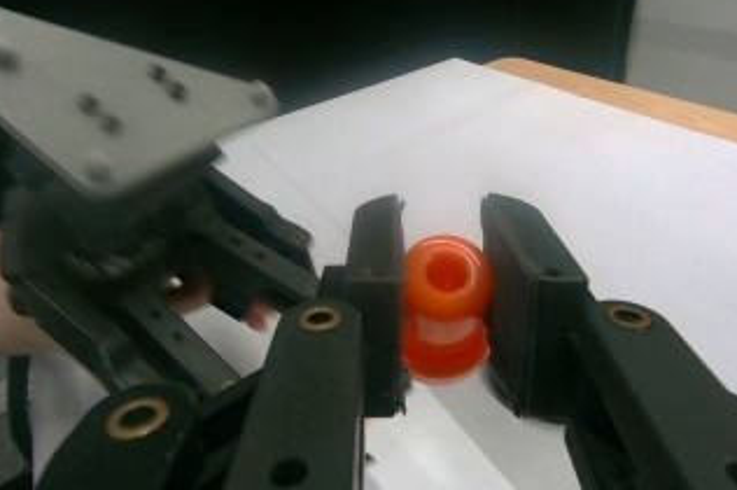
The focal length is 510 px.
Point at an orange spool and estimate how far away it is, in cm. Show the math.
Location: (448, 269)
Edges: (445, 382), (451, 237)
Apparent size = √((451 - 445)² + (382 - 237)²) = 145 px
Real size ≈ 2.7 cm
Depth = focal length · real size / apparent size = 510 · 2.7 / 145 = 9.5 cm
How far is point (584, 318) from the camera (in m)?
0.072
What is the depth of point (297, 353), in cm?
6.3
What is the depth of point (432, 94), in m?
0.555
